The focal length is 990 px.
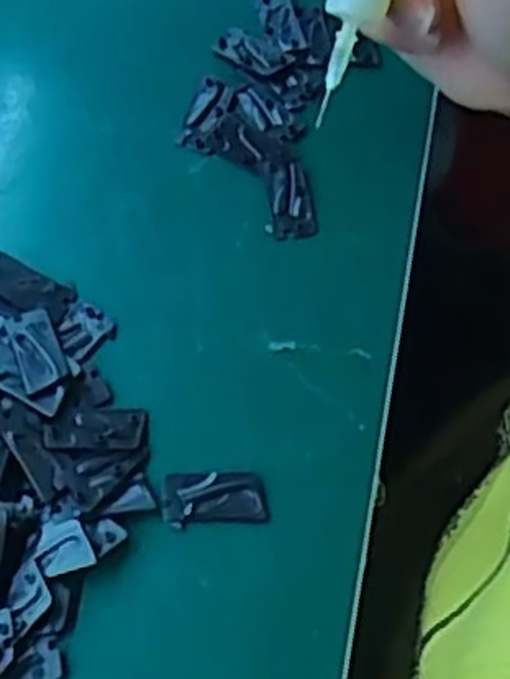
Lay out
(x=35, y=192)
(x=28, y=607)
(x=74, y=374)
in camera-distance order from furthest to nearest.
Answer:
(x=35, y=192) > (x=74, y=374) > (x=28, y=607)

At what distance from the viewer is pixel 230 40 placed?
0.414 metres

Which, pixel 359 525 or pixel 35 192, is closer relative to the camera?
pixel 359 525

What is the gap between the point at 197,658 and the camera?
0.328m

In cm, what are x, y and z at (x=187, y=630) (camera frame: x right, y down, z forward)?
(-2.2, 9.5, 33.1)

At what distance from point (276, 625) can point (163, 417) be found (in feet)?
0.264

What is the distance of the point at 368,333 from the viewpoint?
1.207 ft

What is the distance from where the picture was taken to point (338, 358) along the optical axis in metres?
0.366

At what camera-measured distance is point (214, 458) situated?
0.351m

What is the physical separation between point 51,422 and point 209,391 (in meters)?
0.058

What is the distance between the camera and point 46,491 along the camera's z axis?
33.4 centimetres

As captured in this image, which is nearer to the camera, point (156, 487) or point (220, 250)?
point (156, 487)

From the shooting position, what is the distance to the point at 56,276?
373 mm

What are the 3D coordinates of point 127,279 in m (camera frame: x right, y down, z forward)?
(-0.049, -0.023, 0.373)

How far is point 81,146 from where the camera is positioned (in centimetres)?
39.9

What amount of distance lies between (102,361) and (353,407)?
9.3 centimetres

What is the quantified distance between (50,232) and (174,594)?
146 millimetres

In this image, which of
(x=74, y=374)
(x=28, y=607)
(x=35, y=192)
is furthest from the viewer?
(x=35, y=192)

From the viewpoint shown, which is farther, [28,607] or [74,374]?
[74,374]

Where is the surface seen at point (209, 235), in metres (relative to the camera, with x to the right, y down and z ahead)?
(-0.018, -0.040, 0.381)

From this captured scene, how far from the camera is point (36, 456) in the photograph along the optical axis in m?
0.337

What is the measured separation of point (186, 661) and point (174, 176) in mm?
182

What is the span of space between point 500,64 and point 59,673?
0.816ft
